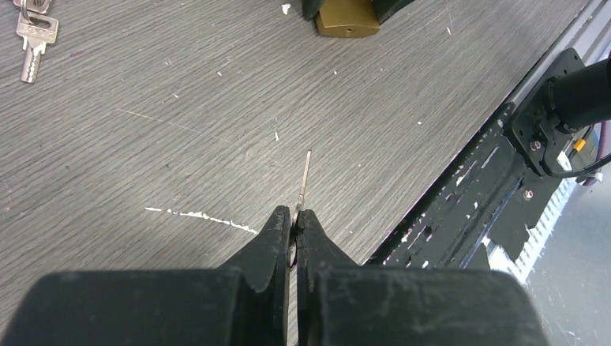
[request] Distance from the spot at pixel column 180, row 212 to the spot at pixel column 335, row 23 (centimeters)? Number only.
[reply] 18.5
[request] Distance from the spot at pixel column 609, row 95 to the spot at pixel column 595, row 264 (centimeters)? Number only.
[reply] 19.0
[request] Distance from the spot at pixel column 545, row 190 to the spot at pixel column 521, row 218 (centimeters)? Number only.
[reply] 5.4
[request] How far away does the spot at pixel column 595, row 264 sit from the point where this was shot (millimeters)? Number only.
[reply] 393
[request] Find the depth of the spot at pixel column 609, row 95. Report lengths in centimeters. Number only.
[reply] 34.2
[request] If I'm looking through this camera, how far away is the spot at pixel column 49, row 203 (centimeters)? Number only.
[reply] 17.6
